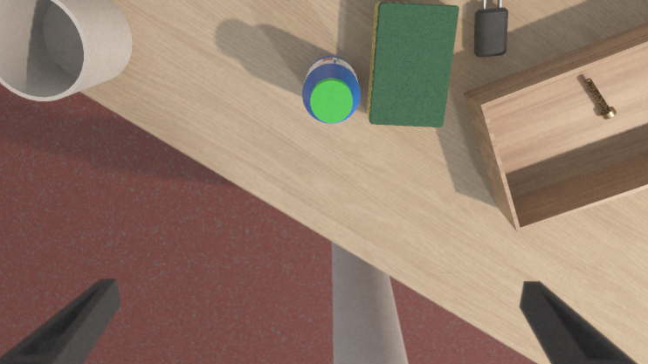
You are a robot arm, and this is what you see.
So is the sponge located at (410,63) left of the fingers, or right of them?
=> right
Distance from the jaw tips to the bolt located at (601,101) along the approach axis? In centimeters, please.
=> approx. 34.3 centimeters
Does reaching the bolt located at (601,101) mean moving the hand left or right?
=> right
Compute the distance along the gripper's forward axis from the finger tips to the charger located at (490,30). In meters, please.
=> approx. 0.338 meters
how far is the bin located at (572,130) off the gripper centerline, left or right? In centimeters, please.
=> right 22.0 centimeters
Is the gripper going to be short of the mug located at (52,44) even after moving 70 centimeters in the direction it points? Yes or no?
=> no
